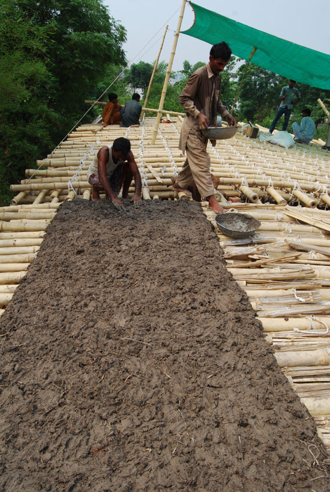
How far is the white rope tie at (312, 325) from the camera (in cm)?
174.4
